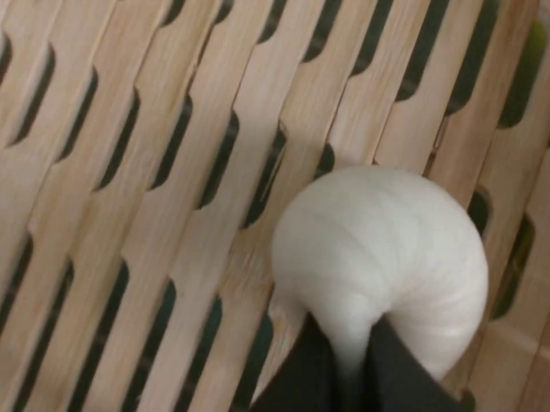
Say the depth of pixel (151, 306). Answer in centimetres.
Close to 14.8 centimetres.
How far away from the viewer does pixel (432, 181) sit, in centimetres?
The depth is 14.4 centimetres.
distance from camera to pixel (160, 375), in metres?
Approximately 0.146 metres.
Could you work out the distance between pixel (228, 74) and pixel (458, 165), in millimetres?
approx 73 millimetres
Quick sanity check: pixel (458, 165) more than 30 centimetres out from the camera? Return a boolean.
false
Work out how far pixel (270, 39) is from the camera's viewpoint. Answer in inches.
It's roughly 6.2 inches from the lens.
